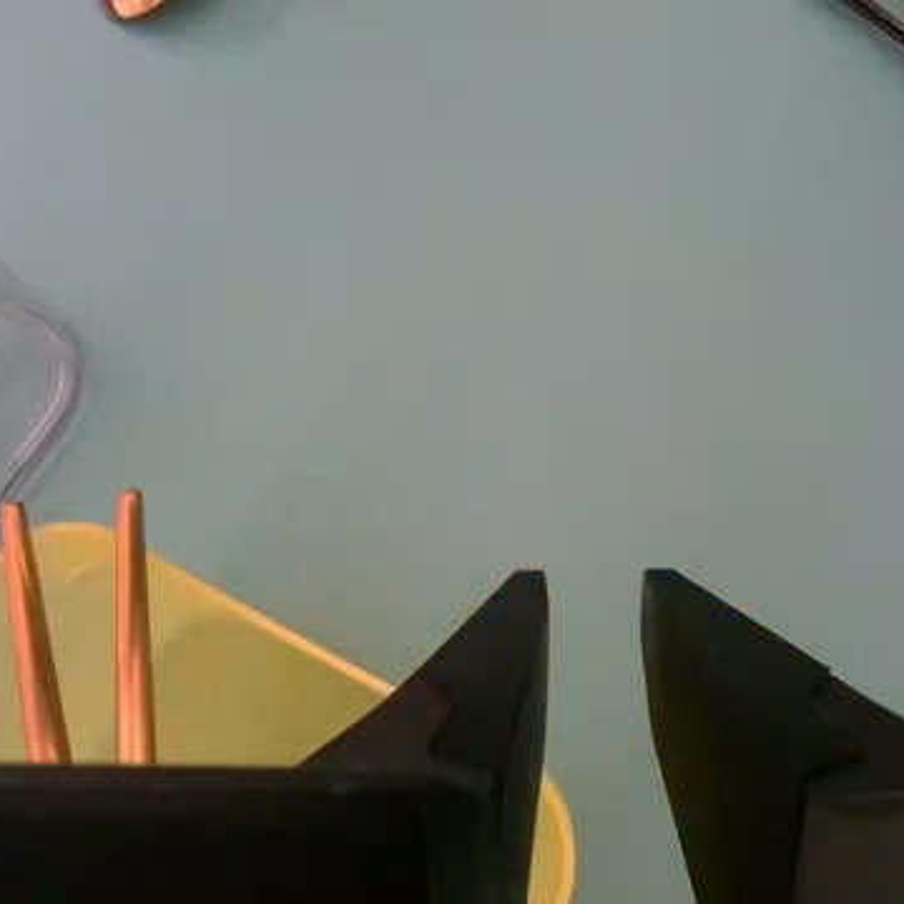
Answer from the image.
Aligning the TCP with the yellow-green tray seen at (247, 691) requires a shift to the left.
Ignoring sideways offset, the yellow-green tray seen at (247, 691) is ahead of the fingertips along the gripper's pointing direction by 8.0 cm.
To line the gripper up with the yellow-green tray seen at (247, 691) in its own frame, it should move 7.9 cm left and 7.2 cm down.
